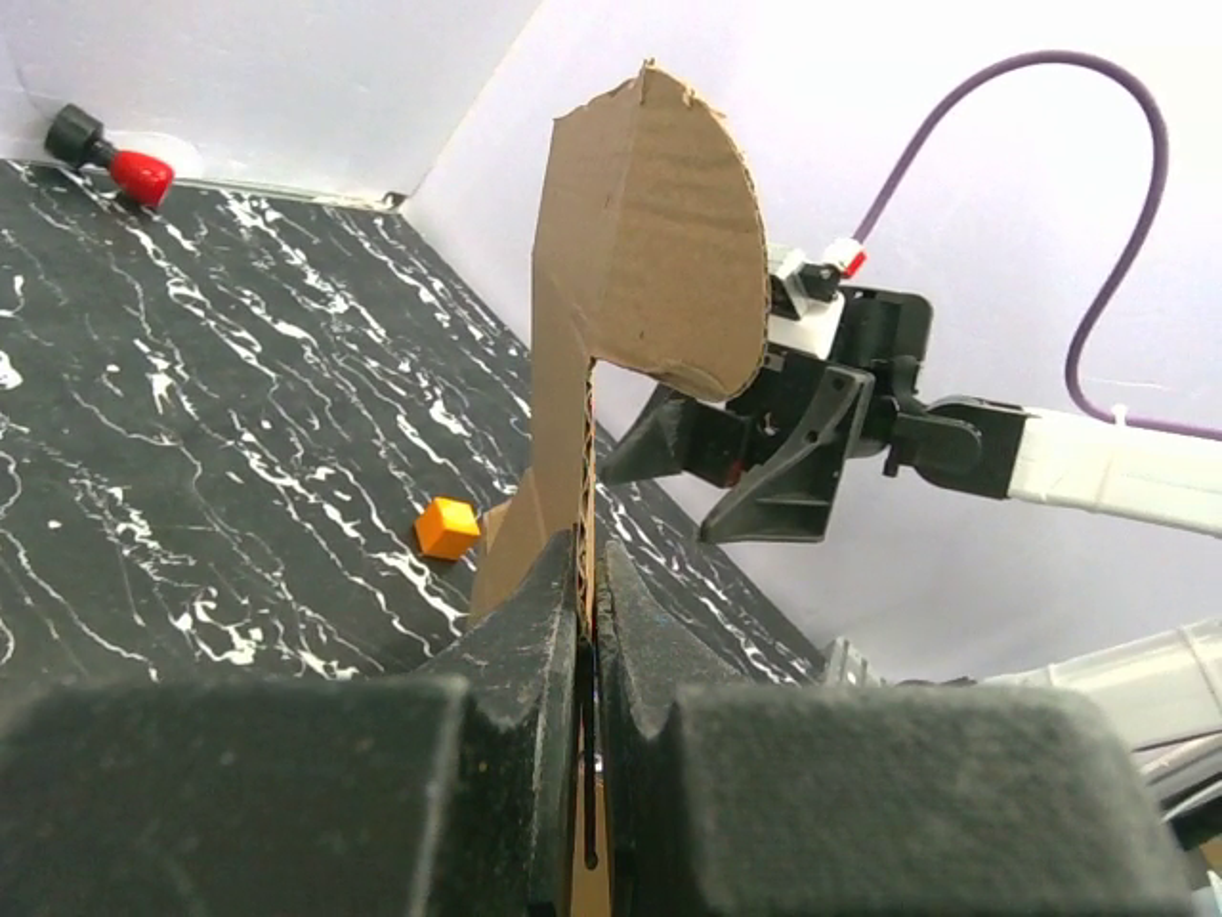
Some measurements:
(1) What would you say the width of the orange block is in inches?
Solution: 1.7
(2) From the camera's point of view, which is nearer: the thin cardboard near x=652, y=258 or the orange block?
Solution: thin cardboard
